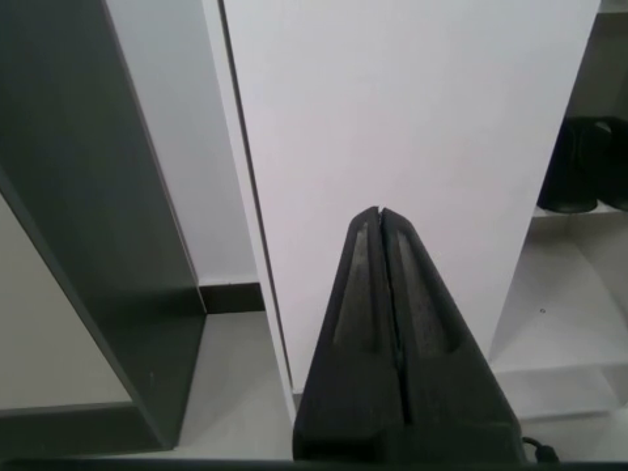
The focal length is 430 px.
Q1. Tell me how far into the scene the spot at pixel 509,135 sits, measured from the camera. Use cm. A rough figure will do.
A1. 31

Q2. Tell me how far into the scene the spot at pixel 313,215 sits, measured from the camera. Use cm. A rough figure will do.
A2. 35

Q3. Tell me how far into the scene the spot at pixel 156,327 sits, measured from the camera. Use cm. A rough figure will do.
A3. 57

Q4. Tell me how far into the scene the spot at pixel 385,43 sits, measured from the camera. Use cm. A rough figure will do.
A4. 27

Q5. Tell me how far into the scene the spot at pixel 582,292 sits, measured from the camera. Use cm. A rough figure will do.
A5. 59

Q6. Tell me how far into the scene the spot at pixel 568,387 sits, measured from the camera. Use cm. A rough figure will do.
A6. 59

